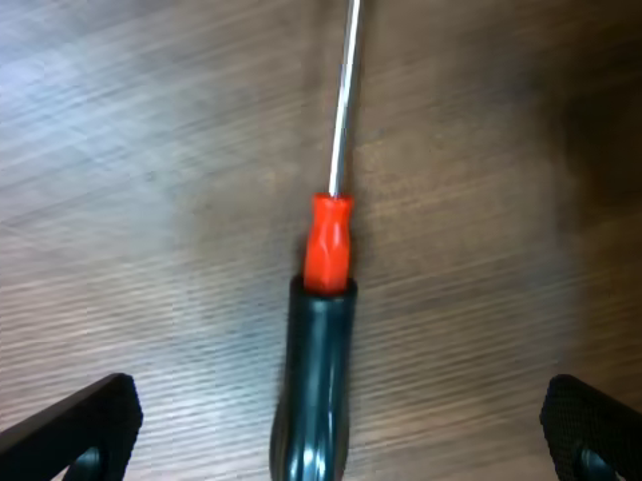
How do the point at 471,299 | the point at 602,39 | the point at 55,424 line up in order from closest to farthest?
the point at 55,424 < the point at 602,39 < the point at 471,299

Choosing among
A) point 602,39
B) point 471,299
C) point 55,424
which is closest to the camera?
point 55,424

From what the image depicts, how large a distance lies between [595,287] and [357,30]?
101 millimetres

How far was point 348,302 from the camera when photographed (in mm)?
110

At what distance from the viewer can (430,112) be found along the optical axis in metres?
0.109

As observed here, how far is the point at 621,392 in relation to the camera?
13.9 cm

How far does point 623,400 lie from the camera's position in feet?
0.458

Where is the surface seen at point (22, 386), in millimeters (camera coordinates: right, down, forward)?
(-90, 44, 134)

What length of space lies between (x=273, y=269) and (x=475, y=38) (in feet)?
0.259

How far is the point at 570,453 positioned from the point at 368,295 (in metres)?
0.062

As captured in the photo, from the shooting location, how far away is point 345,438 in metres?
0.128

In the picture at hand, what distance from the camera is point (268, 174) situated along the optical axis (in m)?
0.114

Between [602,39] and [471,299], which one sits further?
[471,299]

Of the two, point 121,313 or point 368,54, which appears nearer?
point 368,54

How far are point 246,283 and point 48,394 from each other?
0.236 feet

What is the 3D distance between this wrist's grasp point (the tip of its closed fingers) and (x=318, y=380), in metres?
0.019

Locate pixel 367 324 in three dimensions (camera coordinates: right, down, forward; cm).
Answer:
(1.4, 2.5, 12.9)

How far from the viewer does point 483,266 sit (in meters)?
0.123

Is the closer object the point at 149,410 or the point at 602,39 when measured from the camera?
the point at 602,39

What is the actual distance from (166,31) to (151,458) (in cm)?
12.9

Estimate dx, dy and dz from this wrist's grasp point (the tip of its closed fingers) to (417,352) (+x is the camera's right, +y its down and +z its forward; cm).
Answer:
(2.6, 0.0, 3.7)

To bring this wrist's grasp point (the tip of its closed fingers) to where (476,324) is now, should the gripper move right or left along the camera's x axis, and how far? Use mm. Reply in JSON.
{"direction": "right", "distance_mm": 43}

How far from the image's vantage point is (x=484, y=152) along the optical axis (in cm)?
11.2

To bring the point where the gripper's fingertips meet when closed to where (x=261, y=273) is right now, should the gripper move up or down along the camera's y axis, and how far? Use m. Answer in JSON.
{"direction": "up", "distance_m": 0.025}

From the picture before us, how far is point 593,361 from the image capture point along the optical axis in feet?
0.440

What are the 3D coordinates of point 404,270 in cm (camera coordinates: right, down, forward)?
(2.4, 0.9, 12.3)
